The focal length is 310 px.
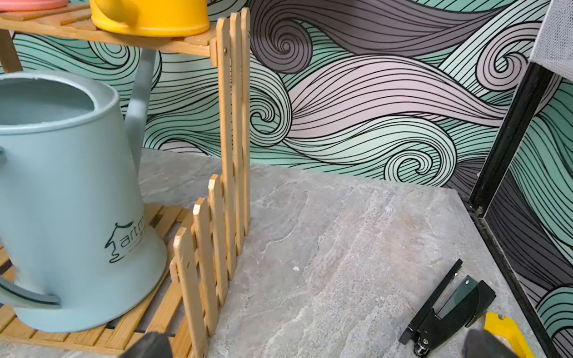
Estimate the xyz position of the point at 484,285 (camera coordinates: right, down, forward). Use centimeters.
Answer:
(26.3, 13.1, 38.8)

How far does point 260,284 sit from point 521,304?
375 mm

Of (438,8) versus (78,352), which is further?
(438,8)

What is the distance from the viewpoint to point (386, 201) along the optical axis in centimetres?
55.9

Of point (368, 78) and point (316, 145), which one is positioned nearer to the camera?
point (368, 78)

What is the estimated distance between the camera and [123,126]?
0.30m

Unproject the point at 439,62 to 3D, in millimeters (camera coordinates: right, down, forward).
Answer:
(276, -194, 524)

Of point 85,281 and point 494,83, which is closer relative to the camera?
point 85,281

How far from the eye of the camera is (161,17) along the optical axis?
24.7 centimetres

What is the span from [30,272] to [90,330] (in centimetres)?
7.8

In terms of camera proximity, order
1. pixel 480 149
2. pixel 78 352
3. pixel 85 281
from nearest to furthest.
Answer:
1. pixel 85 281
2. pixel 78 352
3. pixel 480 149

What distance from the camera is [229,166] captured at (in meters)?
0.33

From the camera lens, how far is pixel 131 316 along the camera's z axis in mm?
339

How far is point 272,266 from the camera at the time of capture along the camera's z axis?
42.5cm

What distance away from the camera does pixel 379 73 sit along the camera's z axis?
55.0 cm

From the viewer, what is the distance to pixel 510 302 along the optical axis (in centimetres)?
40.2

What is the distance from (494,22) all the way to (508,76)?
0.09 meters

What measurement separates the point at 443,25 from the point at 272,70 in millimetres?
307

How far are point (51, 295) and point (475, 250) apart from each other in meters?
0.55

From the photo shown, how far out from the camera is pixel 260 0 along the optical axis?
525mm

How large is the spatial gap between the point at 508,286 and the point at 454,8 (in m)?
0.42

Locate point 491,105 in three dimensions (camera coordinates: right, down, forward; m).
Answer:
(0.386, -0.129, 0.541)

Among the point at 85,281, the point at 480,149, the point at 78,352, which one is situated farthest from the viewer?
the point at 480,149
